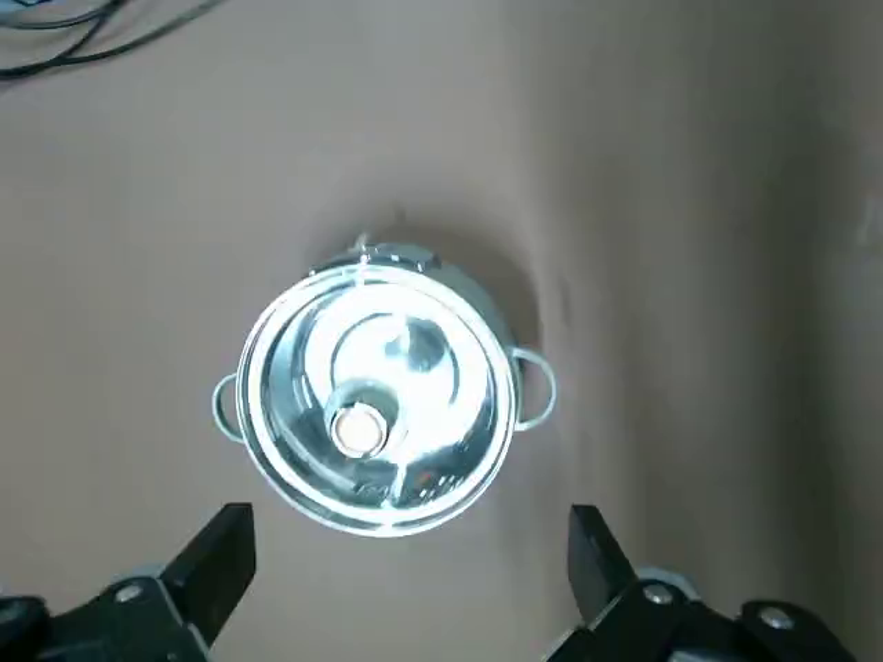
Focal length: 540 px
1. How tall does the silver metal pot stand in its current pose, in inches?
7.0
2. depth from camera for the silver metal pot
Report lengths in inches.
16.9
